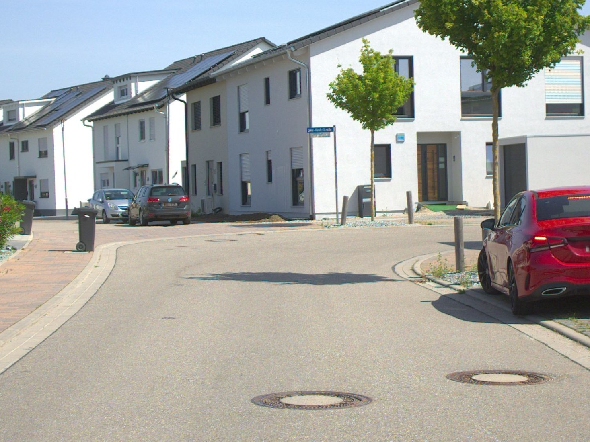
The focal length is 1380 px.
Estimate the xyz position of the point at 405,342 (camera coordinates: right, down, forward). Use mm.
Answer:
(1078, 1175, 13455)

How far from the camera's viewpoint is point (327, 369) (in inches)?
449

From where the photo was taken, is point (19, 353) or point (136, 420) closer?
point (136, 420)

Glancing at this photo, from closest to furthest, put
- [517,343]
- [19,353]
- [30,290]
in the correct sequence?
[19,353] < [517,343] < [30,290]

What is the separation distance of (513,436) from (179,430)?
82.3 inches

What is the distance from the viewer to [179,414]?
30.2ft

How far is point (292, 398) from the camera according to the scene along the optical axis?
394 inches

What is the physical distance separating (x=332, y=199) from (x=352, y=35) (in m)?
5.74

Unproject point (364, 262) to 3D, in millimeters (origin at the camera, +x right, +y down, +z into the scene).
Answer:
(1311, 785, 25972)

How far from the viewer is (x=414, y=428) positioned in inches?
345

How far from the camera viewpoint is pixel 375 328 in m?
14.7

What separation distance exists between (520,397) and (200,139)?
2216 inches

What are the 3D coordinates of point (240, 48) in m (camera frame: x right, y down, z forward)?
(-3.09, -9.76, 78.23)

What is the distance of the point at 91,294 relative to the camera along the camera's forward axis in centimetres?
1875

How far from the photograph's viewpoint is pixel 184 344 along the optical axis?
13205 mm

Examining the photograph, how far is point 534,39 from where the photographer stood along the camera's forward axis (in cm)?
1993

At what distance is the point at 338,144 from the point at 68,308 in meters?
31.5

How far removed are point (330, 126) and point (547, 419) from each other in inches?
1256

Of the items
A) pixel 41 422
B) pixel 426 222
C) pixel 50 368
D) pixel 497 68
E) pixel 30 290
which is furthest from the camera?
pixel 426 222

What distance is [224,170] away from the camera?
201 feet

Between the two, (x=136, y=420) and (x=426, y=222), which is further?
(x=426, y=222)

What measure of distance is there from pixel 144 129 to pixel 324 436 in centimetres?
7031

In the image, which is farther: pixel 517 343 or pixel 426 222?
pixel 426 222
